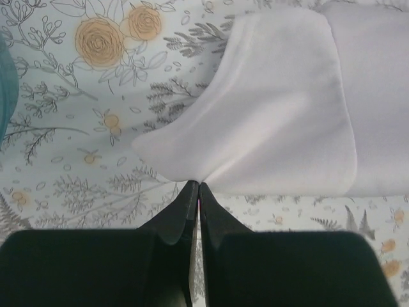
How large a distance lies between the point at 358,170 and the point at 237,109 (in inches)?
5.18

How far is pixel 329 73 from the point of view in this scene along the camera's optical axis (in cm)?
23.1

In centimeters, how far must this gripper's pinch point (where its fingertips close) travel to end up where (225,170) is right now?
5.8

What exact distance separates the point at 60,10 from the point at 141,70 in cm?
7.4

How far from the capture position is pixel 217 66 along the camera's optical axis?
8.85 inches

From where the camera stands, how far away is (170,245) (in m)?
0.043

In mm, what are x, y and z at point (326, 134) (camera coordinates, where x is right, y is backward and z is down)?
(118, -230, -20)

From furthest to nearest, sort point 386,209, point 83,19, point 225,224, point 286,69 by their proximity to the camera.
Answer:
point 386,209 → point 286,69 → point 83,19 → point 225,224

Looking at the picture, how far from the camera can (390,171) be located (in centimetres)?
24.0

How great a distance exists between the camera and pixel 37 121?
0.219 metres

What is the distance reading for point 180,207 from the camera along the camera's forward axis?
10.0cm

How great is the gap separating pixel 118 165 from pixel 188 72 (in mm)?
109

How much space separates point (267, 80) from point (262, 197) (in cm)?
12.2

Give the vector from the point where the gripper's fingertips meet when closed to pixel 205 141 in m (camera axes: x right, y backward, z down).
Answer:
(0.006, -0.053, -0.029)

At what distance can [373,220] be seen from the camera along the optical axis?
30.1 cm

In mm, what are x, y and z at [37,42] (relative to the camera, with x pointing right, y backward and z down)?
(-131, -201, -92)

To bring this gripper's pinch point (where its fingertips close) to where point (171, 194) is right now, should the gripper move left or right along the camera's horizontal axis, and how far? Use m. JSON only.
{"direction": "left", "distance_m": 0.026}

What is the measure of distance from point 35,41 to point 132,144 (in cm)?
11.3

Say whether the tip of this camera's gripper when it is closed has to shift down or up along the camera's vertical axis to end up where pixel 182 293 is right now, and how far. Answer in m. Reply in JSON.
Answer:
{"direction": "down", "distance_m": 0.022}

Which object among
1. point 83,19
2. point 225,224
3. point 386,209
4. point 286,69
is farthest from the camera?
point 386,209

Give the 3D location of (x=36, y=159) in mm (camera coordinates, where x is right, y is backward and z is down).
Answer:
(-150, -228, 3)

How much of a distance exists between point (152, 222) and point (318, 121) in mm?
199

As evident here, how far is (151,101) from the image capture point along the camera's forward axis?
0.743ft

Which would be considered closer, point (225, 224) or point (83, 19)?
point (225, 224)

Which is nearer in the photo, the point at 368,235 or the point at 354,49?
the point at 354,49

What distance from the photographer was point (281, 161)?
21.6cm

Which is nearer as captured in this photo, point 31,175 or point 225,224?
point 225,224
